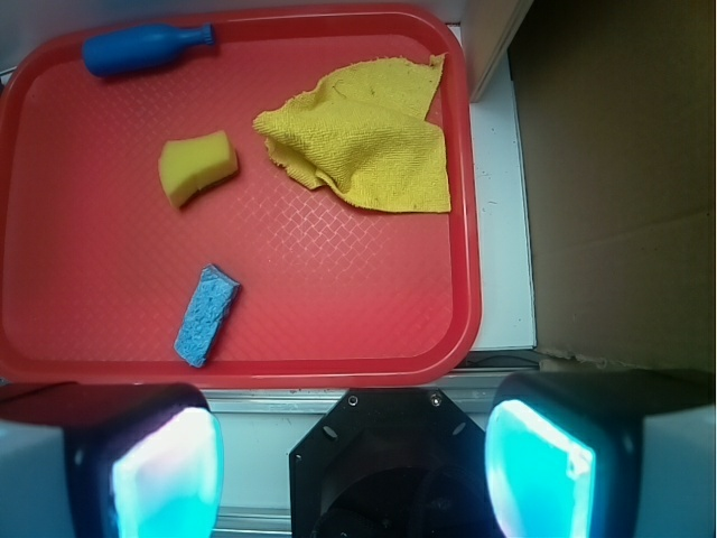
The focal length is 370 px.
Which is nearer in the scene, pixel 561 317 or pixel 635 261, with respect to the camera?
pixel 635 261

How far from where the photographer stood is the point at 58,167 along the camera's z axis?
0.999ft

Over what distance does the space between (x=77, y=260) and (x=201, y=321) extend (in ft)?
0.419

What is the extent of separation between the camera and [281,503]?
27.7 centimetres

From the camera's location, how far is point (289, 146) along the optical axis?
26.6cm

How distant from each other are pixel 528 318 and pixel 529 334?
12 mm

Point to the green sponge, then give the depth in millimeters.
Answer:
[197,166], 267 millimeters

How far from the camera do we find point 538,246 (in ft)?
0.896

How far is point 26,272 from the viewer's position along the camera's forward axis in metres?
0.298

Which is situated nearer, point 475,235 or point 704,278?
point 704,278

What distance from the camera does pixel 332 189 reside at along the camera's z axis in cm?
28.9

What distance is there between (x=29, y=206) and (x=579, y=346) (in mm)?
444

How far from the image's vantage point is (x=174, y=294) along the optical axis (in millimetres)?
290

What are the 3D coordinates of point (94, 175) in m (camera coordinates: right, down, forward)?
(-0.209, -0.084, 0.302)

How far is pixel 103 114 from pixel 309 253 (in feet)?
0.723

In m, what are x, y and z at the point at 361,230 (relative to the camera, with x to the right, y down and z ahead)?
(0.016, -0.034, 0.286)

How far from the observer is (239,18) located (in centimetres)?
29.5

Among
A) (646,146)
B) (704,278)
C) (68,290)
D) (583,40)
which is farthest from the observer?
(68,290)
